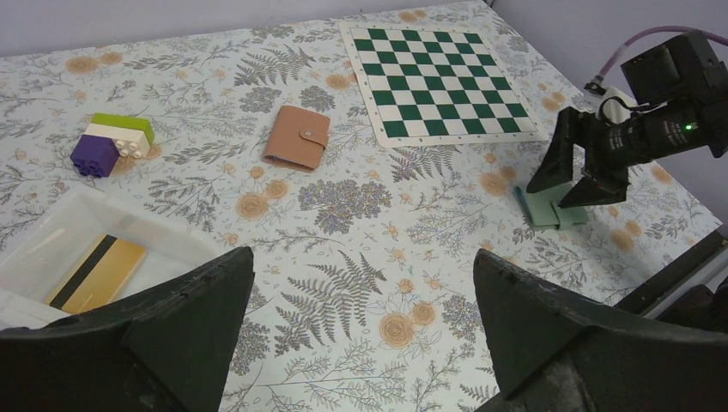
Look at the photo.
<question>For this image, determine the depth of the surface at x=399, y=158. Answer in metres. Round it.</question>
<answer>About 0.57 m.</answer>
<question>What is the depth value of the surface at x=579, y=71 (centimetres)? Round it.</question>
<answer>About 79 cm.</answer>
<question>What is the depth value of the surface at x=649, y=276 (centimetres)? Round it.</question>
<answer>About 55 cm.</answer>
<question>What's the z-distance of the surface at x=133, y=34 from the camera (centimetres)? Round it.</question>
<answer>About 59 cm.</answer>
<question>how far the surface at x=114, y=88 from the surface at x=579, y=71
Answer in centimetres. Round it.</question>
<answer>About 88 cm.</answer>
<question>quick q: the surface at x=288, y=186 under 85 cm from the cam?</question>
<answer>Yes.</answer>
